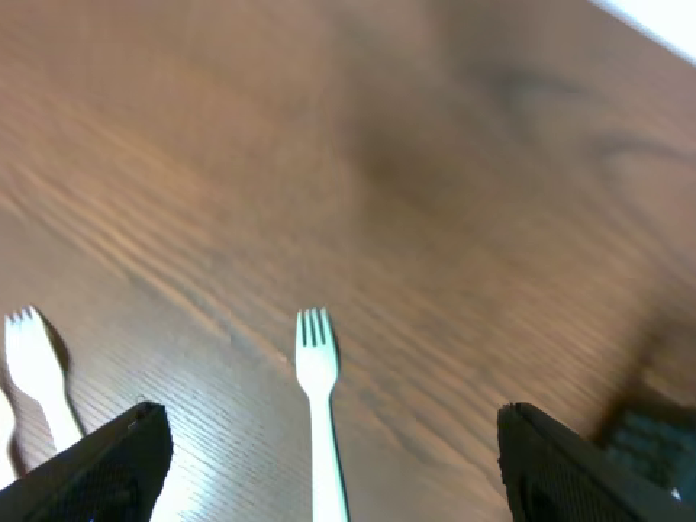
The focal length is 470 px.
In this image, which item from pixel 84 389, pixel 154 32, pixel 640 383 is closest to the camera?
pixel 84 389

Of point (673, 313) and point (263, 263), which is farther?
point (673, 313)

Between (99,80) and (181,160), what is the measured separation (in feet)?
0.25

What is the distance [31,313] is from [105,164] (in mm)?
106

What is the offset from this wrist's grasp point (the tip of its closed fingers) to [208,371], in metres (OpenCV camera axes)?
(-0.085, 0.037, 0.204)

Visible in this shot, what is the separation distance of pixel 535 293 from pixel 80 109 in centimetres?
33.0

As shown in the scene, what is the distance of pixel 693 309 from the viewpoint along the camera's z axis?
34.3 cm

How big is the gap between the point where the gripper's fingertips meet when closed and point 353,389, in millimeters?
221

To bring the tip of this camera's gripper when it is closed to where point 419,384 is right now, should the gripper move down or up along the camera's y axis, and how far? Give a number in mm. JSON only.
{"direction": "down", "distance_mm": 48}

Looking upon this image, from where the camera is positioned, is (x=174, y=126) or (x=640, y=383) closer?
(x=174, y=126)

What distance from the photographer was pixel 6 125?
0.964ft

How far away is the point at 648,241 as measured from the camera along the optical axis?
343mm

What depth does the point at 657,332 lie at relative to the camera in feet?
1.11

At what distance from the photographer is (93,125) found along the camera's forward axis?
0.30 metres

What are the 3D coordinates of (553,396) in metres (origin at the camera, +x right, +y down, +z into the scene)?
(0.140, 0.093, 0.326)

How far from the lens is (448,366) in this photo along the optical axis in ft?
1.05

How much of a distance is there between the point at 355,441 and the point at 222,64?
267 millimetres

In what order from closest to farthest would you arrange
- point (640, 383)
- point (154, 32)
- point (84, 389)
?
1. point (84, 389)
2. point (154, 32)
3. point (640, 383)

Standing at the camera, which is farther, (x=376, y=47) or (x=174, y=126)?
(x=376, y=47)

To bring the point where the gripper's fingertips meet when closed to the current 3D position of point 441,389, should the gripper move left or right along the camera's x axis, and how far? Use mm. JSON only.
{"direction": "right", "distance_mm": 67}

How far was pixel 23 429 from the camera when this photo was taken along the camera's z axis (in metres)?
0.28

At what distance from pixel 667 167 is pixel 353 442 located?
0.30 m

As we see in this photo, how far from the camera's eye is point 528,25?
0.34 metres

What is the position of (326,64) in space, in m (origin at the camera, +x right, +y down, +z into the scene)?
(-0.015, -0.135, 0.323)

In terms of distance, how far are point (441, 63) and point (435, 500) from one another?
298 mm

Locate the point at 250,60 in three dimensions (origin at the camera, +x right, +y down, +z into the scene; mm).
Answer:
(-67, -136, 317)

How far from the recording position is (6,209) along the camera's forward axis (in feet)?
0.95
